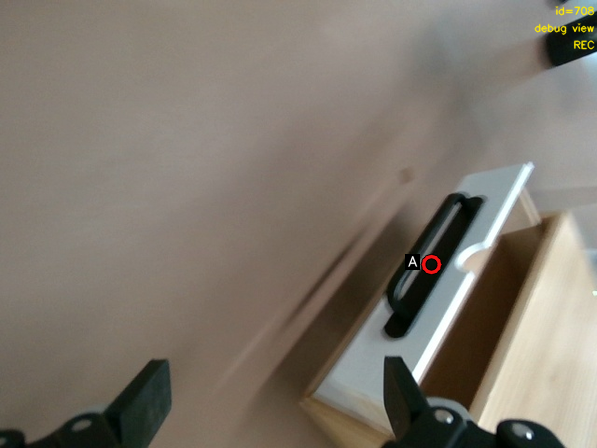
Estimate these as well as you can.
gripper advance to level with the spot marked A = 7.8 inches
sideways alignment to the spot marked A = 5.5 inches right
